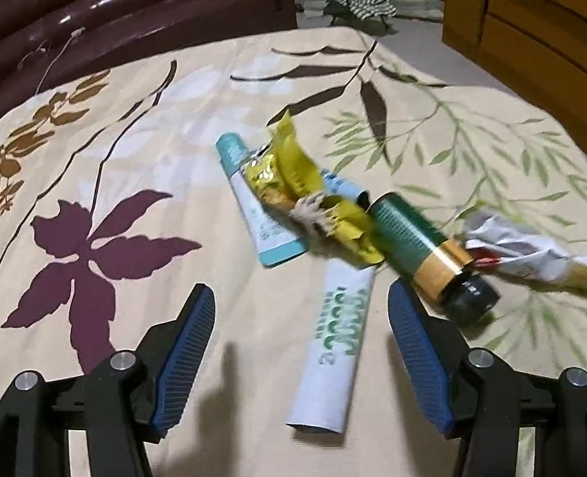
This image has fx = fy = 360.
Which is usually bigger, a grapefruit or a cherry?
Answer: A grapefruit is usually much bigger than a cherry.
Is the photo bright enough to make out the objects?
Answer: Yes, the scene is well lit and the objects are easy to make out.
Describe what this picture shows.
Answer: Dark gripper fingers reach over a leaf-patterned cloth with a small group of items on it, including a green cylinder with a black end, a crumpled yellow wrapper and some slim packets.
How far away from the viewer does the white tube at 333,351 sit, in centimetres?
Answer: 12.4
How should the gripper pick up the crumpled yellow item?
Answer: Pinch it gently
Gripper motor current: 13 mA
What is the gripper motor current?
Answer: 13 mA
